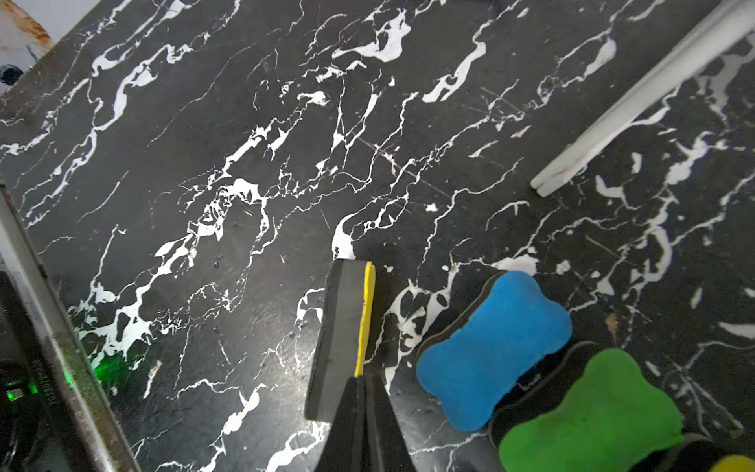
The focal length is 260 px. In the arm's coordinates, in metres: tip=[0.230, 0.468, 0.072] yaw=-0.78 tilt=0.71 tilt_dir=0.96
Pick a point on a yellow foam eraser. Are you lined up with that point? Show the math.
Yellow foam eraser: pixel (347, 327)
Where the gripper would land if it went straight down: (367, 389)
Offset right in the image ≈ -0.018 m
Offset up in the image ≈ 0.016 m
Image right, in the arm's axes = (cos(yaw), sin(yaw)) = (cos(-0.78), sin(-0.78)) = (0.711, -0.703)
Image up, in the arm's axes = (-sin(yaw), cos(yaw)) = (0.703, 0.711)
Move = offset right × image right + offset up × image up = -0.018 × (0.711, -0.703) + 0.016 × (0.703, 0.711) = (-0.002, 0.024) m
New position = tip + move = (0.230, 0.468) + (-0.002, 0.024) = (0.228, 0.492) m
Distance to move = √((-0.002)² + 0.024²) = 0.024 m
Lined up (within 0.02 m)? 0.024 ≥ 0.02, so no
